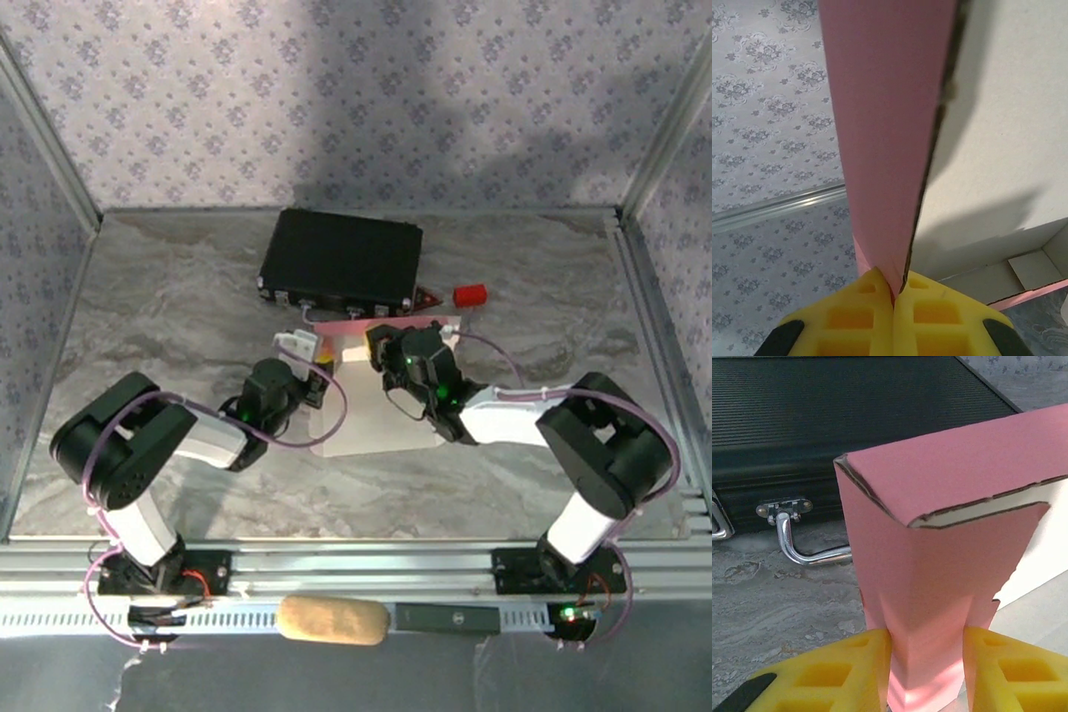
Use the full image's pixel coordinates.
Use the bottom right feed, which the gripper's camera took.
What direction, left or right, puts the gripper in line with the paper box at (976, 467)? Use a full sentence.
The side of the gripper that the paper box at (976, 467) is on is the right.
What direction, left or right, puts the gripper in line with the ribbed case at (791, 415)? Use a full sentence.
The side of the gripper that the ribbed case at (791, 415) is on is the left.
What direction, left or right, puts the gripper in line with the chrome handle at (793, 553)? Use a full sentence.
The side of the gripper that the chrome handle at (793, 553) is on is the left.
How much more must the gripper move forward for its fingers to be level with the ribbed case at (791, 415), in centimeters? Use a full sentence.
Along the tool axis, the ribbed case at (791, 415) sits beyond the tool tip by 15.8 centimeters.
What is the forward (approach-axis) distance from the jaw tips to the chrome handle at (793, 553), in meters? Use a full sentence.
To be level with the chrome handle at (793, 553), the gripper must still advance 0.095 meters.
